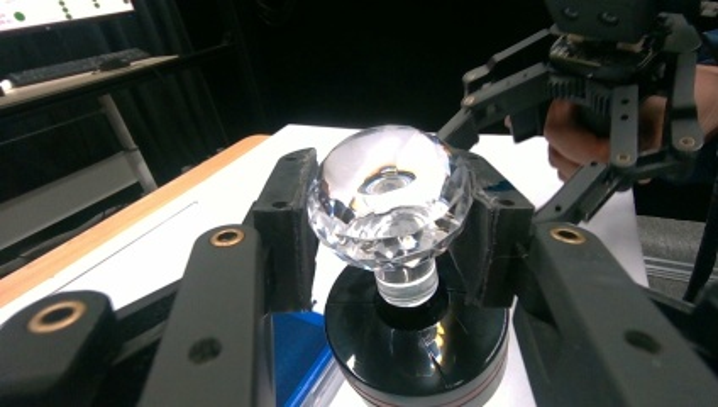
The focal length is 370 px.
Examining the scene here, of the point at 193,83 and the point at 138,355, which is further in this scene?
the point at 193,83

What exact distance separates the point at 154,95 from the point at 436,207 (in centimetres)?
223.5

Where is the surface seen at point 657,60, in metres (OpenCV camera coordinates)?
(0.146, -0.070, 0.177)

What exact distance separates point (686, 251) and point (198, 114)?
2340mm

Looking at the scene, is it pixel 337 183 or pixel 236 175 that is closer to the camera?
pixel 337 183

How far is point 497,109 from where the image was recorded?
206 mm

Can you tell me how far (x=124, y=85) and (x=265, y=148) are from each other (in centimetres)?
76.0

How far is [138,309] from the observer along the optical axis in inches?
2.73

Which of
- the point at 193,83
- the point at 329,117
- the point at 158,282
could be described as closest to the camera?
the point at 158,282

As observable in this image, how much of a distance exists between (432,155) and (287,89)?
141.1 cm

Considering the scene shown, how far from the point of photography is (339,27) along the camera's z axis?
1.172 meters

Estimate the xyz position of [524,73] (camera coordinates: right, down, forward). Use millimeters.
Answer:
(93, -73, 204)

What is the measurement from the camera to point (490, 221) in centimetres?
8.2

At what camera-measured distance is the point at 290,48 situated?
1.307 meters

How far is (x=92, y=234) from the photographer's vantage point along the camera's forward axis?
447 mm

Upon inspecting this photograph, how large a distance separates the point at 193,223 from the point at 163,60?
1002 millimetres

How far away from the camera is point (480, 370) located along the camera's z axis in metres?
0.096

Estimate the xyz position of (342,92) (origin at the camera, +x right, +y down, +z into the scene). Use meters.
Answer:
(-0.052, -0.388, 1.284)

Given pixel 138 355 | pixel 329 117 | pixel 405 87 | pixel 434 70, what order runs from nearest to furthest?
pixel 138 355 < pixel 434 70 < pixel 405 87 < pixel 329 117

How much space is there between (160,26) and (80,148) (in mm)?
811

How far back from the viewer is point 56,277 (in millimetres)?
358

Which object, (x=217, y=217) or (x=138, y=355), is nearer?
(x=138, y=355)

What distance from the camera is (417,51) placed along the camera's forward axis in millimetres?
1073
